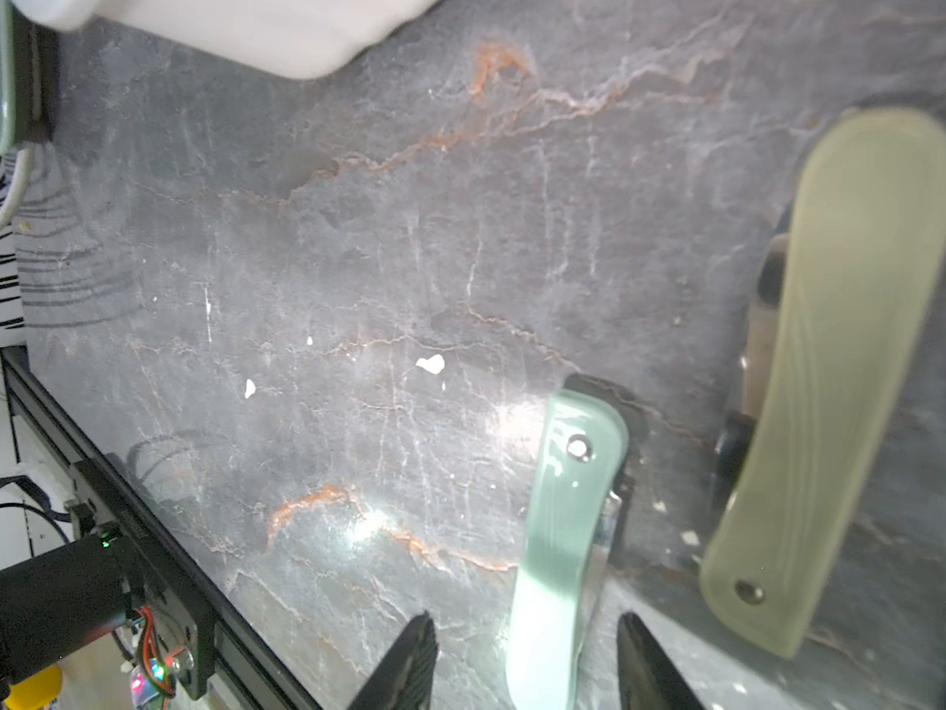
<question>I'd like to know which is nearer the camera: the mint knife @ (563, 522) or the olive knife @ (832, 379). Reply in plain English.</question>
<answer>Of the two, the mint knife @ (563, 522) and the olive knife @ (832, 379), the one nearest the camera is the olive knife.</answer>
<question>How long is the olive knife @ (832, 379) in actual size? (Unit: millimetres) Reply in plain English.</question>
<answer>End to end, the olive knife @ (832, 379) spans about 104 mm.</answer>
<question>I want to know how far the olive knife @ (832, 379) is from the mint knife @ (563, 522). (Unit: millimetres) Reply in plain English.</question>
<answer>The direct distance between the olive knife @ (832, 379) and the mint knife @ (563, 522) works out to 69 mm.</answer>
